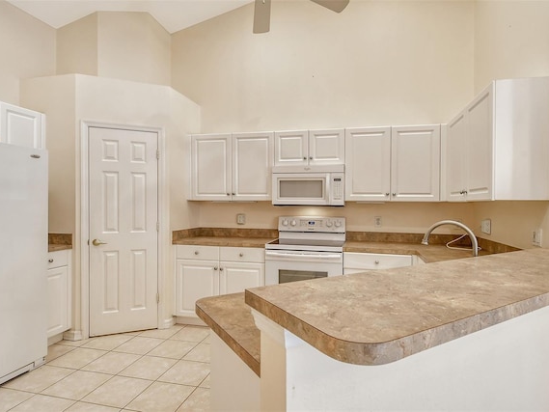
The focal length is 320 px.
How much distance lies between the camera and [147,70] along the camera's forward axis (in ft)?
12.2

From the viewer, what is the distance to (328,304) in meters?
0.69

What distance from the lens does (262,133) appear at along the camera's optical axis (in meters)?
3.50

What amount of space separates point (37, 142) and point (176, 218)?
1403 millimetres

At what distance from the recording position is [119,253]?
3.20 metres

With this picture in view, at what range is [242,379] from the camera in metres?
0.99

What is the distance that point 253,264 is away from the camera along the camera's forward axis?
3300 mm

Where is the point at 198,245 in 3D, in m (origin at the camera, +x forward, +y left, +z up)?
(3.43, 0.80, -0.42)

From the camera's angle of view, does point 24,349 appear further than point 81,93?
No

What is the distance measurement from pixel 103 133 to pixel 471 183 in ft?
10.5

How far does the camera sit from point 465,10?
325 cm

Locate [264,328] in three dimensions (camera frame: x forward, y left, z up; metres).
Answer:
(0.71, 0.02, -0.27)

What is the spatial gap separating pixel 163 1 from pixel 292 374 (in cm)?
408

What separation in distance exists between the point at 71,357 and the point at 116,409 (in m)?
0.98

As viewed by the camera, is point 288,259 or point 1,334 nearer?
point 1,334

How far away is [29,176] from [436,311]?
9.40 feet

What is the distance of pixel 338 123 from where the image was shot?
142 inches

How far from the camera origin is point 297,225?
3572mm

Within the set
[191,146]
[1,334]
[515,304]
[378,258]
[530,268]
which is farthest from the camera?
[191,146]

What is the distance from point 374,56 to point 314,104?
0.82 meters

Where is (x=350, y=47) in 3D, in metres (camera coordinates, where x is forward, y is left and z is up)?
(3.58, -0.85, 1.76)

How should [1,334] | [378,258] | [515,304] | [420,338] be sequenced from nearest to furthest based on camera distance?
[420,338], [515,304], [1,334], [378,258]

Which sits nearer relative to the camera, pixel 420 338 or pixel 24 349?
pixel 420 338
